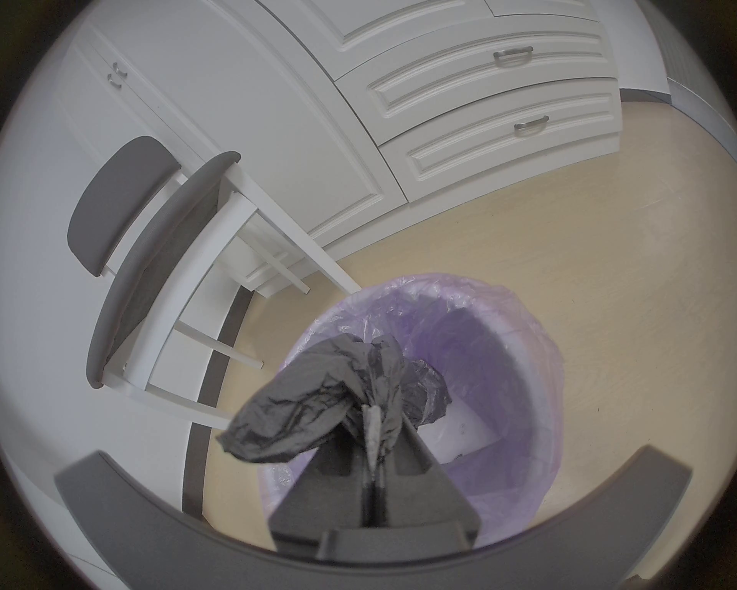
What distance separates pixel 404,203 from the camera? Tell me briefly.
From the viewpoint of this photo, pixel 404,203 is 54.2 centimeters away.
Does pixel 458,147 or pixel 268,236 sit farther from the camera? Tell me briefly.
Between pixel 458,147 and pixel 268,236, the more distant from the lens is pixel 268,236.
Roughly how much farther back than pixel 511,303 is pixel 375,258? Tell me briefly.
Relative to pixel 511,303, pixel 375,258 is further back by 48.4 centimeters.
Which object, pixel 360,183 or pixel 286,314, has more distance to the camera? Tell me briefly.
Between pixel 360,183 and pixel 286,314, the greater distance from the camera belongs to pixel 286,314.
